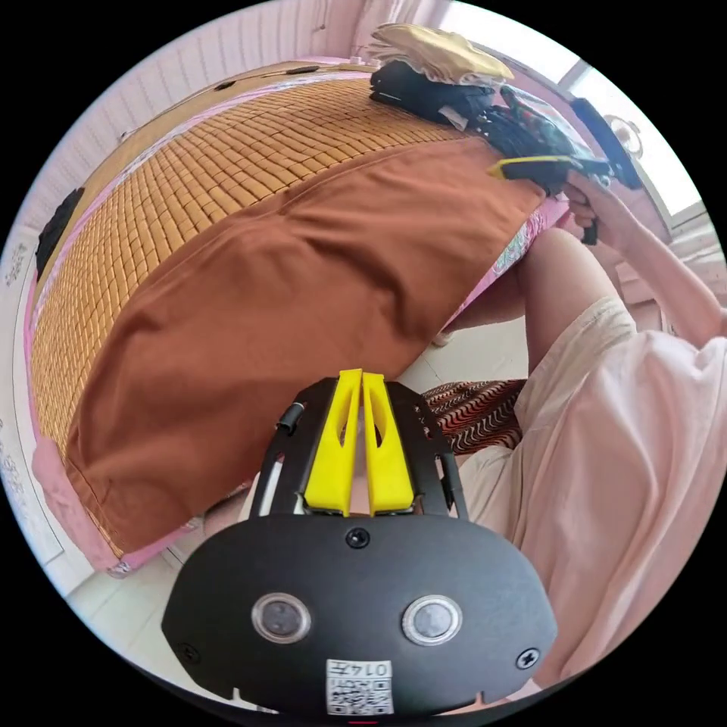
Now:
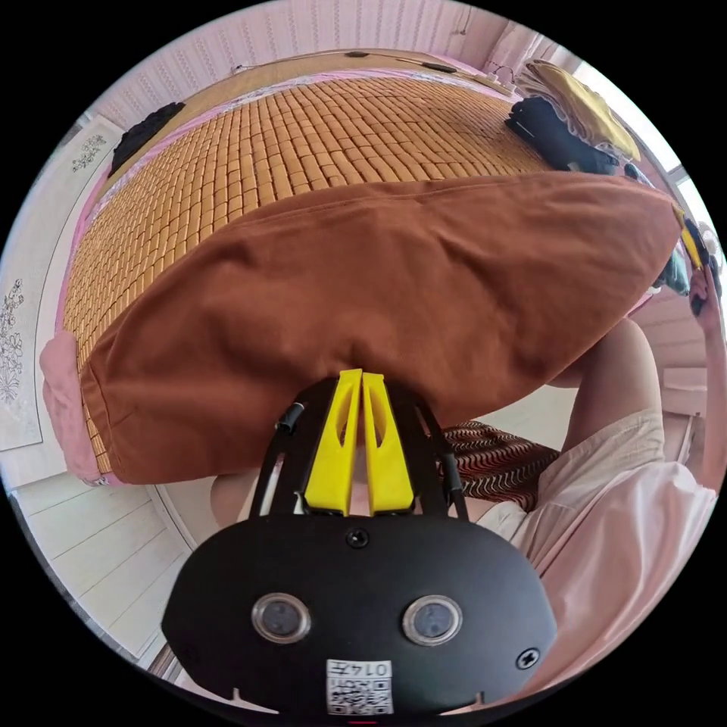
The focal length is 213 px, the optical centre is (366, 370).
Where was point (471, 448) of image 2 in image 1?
[445, 409]
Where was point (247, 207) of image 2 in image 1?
[150, 268]
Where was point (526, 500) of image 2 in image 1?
[511, 438]
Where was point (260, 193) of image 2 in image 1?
[158, 251]
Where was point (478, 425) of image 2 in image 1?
[451, 386]
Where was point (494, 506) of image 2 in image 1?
[472, 455]
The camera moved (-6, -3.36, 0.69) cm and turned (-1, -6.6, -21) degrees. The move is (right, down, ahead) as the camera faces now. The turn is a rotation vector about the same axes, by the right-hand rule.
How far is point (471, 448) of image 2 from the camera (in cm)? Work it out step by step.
Match in image 1: (445, 409)
Lens distortion: too large to triangulate
Depth ≈ 49.9 cm
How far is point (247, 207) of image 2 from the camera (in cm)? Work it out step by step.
Match in image 1: (150, 268)
Lens distortion: too large to triangulate
Depth ≈ 23.0 cm
